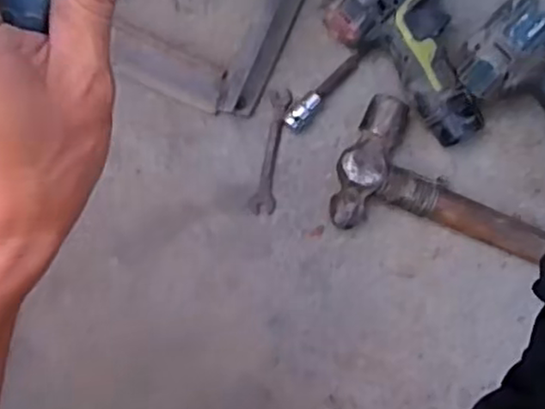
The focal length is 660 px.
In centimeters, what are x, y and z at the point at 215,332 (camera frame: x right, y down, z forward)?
(-5.4, 12.2, 62.9)

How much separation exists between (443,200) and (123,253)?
302 millimetres

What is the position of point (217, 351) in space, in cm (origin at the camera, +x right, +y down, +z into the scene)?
(-5.3, 14.0, 62.7)

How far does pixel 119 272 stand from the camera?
2.085 ft

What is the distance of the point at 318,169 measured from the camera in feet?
2.054

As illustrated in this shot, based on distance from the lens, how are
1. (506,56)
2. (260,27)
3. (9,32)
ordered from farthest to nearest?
1. (260,27)
2. (506,56)
3. (9,32)

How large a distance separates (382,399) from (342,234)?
0.542 feet

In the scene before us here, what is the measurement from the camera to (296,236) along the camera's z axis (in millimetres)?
624

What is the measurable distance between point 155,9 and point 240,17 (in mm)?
78

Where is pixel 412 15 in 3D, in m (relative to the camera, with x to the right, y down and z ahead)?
(0.124, -0.167, 0.584)

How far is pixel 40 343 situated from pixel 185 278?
0.475 ft

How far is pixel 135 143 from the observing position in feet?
2.097

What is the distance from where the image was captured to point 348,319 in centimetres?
62.1

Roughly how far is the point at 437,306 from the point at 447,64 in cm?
22.4

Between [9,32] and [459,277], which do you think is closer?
[9,32]

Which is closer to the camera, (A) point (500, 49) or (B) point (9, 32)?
(B) point (9, 32)

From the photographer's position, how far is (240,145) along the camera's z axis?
62.9cm

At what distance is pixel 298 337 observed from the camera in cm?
62.5

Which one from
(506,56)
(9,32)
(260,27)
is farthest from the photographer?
(260,27)

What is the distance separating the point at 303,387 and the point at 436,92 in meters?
0.301

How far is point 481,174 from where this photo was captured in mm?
610

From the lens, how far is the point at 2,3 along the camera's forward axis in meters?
0.266

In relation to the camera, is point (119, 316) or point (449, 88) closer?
point (449, 88)
